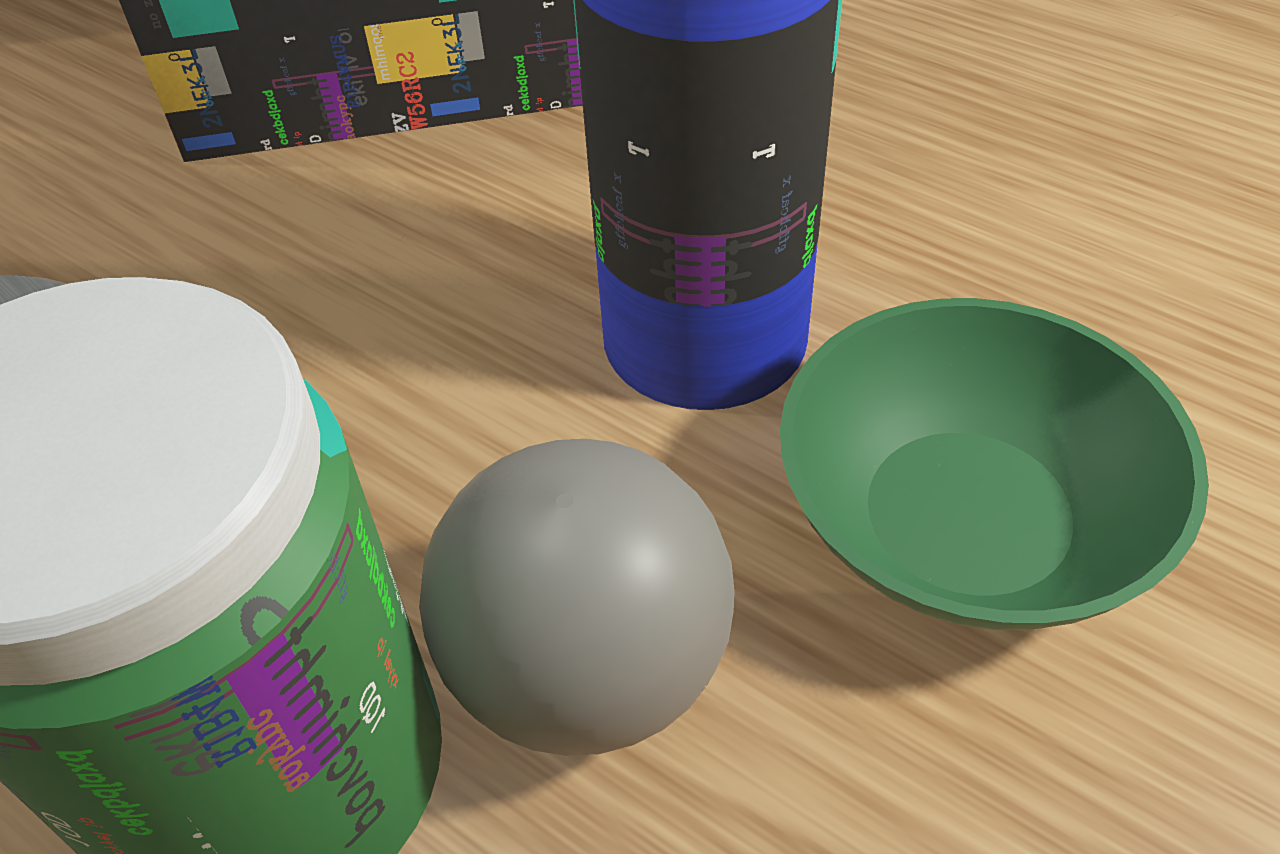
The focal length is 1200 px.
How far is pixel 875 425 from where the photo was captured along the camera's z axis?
316mm

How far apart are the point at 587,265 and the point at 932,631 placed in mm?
157

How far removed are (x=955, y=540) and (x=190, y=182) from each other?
278 mm

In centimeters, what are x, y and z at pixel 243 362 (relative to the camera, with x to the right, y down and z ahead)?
(-6.2, -1.0, 18.7)

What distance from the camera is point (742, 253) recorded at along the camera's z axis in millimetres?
291

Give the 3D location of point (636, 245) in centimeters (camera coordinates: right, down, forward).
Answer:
(-0.1, -4.5, 29.5)

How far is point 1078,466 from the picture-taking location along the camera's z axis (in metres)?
0.31

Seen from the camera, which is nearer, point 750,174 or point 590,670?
point 590,670

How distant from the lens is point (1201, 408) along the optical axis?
1.074 ft

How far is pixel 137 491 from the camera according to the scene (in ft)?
0.56

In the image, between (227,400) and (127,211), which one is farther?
(127,211)

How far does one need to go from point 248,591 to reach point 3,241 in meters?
0.27

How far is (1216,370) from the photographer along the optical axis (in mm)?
336

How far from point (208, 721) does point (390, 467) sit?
0.485ft

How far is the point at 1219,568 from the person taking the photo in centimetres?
29.4

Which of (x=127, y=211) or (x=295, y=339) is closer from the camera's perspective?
(x=295, y=339)

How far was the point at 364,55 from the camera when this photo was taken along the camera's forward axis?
15.61 inches
